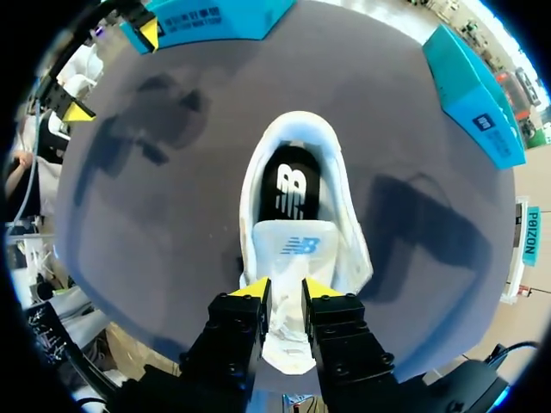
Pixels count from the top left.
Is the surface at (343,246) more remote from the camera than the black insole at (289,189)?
nope
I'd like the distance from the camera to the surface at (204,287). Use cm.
21.3 cm or so.
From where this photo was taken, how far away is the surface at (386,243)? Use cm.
Depth: 22.8 cm.
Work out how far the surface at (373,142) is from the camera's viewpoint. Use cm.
Approximately 23.1 cm.
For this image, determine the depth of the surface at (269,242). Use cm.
Looks like 12.2 cm.
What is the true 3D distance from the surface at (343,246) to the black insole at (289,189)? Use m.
Around 0.071 m, point to point.
